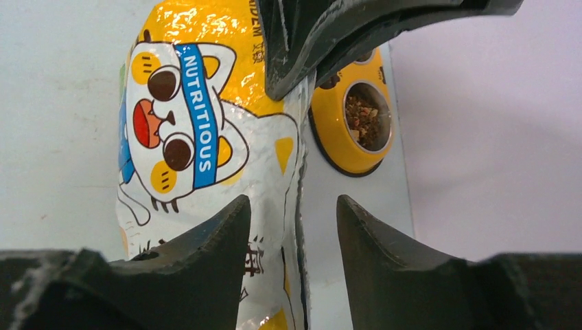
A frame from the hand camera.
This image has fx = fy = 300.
The yellow double bowl at column 354, row 159 — depth? A rough figure will do. -> 53cm
Do you need to move left to be aligned with the yellow double bowl at column 354, row 159? -> No
